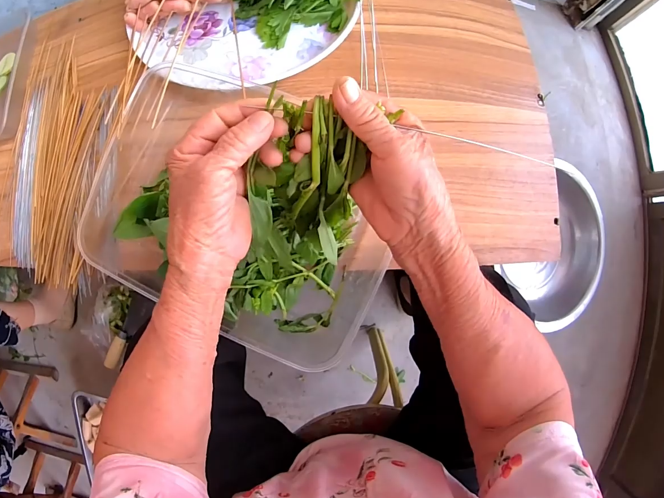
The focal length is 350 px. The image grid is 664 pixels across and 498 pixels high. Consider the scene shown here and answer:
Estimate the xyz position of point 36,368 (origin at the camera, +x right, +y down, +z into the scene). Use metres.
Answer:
(-0.814, 0.365, 0.678)

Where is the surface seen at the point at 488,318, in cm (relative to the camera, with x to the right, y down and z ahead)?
(11.7, 5.0, 23.3)

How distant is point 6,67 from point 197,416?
698mm

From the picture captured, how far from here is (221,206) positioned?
21.0 cm

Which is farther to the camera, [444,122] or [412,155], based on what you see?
[444,122]

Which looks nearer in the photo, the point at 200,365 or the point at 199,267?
the point at 199,267

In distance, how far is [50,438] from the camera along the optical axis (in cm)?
66.8

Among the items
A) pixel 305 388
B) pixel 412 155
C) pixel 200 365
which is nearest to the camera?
pixel 412 155

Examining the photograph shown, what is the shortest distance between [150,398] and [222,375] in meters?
0.134

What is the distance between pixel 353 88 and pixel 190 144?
11.4cm

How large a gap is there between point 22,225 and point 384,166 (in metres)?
0.560

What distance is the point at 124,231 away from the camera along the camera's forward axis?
1.187 ft

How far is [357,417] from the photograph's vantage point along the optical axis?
1.534 feet

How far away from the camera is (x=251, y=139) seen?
8.23 inches

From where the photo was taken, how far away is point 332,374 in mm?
751

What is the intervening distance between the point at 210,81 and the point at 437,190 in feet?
1.003

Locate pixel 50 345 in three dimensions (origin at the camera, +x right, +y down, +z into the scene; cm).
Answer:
(-76.2, 28.7, 70.1)

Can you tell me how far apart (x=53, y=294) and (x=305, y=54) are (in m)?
0.752

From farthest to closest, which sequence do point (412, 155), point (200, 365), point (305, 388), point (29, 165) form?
point (305, 388) → point (29, 165) → point (200, 365) → point (412, 155)

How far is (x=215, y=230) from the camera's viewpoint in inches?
8.39

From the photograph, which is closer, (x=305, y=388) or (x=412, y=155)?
(x=412, y=155)

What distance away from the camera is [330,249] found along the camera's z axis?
1.004 feet

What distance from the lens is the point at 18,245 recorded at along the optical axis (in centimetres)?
39.4
